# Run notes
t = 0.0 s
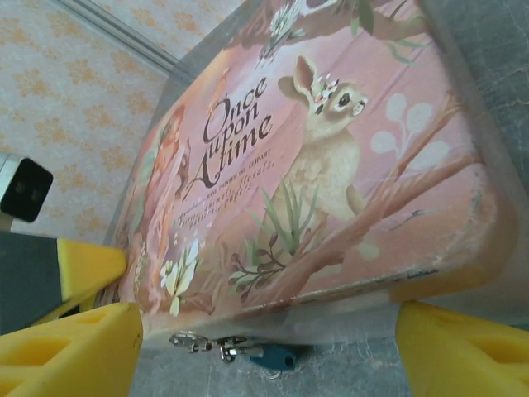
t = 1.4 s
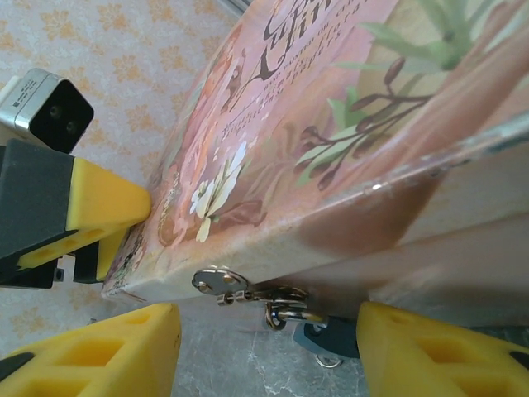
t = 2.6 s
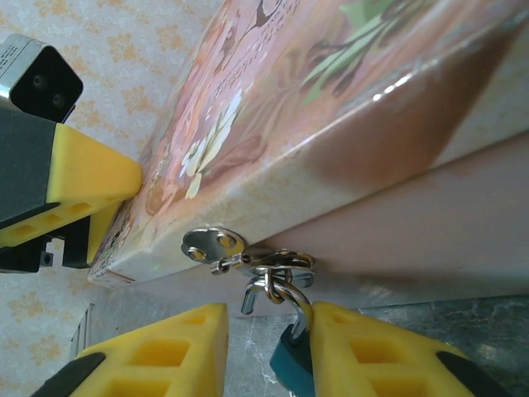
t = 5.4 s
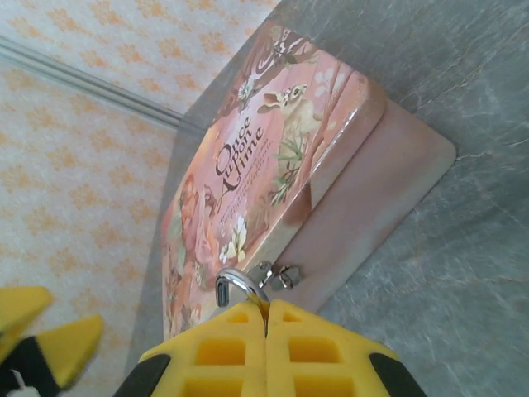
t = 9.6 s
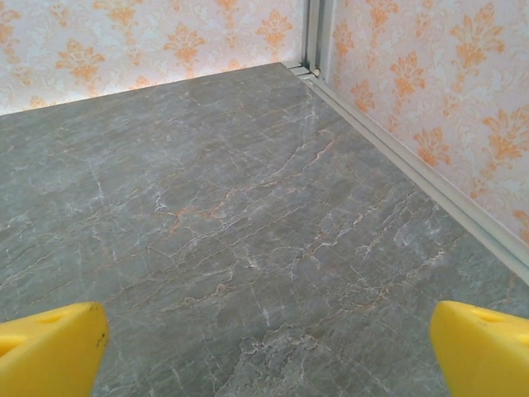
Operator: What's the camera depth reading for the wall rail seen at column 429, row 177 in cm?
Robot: 30.5 centimetres
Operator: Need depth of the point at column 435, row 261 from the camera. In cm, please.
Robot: 23.5 centimetres
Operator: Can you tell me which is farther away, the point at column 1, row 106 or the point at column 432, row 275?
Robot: the point at column 1, row 106
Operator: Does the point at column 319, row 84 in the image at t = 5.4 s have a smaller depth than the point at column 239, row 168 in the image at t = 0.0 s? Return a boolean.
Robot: false
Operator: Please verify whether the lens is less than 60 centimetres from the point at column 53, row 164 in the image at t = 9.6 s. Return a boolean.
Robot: true
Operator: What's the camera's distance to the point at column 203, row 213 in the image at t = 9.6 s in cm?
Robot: 27.5 centimetres
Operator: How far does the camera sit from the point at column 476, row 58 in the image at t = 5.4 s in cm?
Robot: 19.7 centimetres
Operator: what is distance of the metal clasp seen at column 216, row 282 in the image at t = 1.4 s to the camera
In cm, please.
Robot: 8.6 centimetres
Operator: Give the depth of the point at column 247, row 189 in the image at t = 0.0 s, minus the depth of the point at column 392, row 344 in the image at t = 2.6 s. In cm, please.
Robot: 5.7 centimetres
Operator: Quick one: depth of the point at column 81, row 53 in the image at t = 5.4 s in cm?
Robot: 68.5 centimetres
